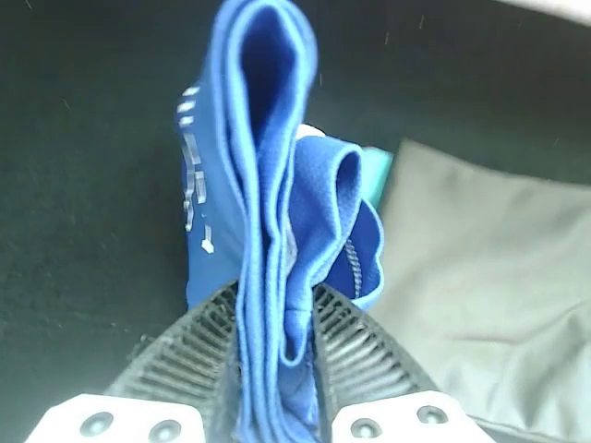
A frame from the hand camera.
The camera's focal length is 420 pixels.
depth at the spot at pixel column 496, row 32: 33.5 centimetres
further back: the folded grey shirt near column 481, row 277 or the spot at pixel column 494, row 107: the spot at pixel column 494, row 107
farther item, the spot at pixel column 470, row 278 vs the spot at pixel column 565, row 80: the spot at pixel column 565, row 80
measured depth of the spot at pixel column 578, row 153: 33.1 centimetres
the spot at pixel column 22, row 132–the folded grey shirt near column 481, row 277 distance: 30.6 centimetres
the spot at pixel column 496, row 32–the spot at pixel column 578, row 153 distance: 11.6 centimetres
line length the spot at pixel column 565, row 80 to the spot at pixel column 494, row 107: 6.9 centimetres
